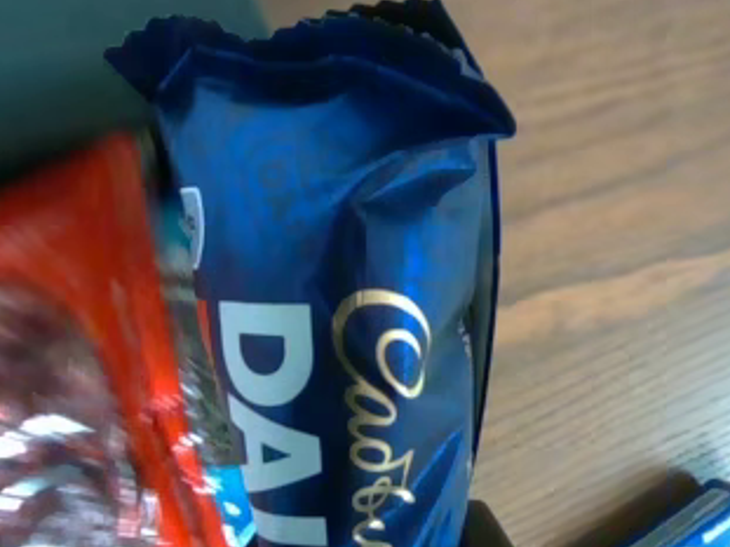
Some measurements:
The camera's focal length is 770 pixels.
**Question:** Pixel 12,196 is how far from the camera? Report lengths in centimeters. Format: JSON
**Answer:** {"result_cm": 14.5}

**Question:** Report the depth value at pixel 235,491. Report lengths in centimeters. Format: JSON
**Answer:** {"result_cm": 16.9}

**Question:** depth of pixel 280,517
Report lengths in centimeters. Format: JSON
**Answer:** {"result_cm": 6.7}

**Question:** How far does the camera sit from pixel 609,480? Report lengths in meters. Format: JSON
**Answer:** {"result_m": 0.265}

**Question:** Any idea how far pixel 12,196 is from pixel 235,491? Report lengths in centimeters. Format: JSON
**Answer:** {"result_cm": 7.7}

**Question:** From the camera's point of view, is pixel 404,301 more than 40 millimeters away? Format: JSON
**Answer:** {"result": true}

